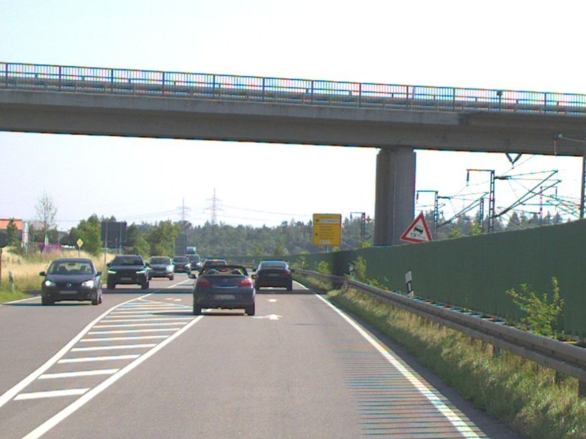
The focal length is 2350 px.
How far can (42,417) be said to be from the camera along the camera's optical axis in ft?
73.8

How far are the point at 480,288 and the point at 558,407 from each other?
17.5 meters

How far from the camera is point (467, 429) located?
2134 centimetres

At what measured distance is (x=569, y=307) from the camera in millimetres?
26442

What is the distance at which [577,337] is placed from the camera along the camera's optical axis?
25.4 meters

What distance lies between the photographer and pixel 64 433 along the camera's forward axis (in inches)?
809

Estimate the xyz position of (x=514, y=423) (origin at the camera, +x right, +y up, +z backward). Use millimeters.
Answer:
(2123, -1944, -22423)

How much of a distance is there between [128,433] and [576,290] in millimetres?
7039

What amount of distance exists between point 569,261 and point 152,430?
7.52 meters

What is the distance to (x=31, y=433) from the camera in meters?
20.5

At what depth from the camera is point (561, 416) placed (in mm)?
22230

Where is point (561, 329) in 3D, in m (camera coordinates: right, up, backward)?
(2.93, -1.19, -25.49)

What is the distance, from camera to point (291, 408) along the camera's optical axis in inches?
955

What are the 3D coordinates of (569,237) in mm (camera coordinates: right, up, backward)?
(3178, -205, -26884)

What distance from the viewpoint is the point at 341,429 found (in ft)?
69.4
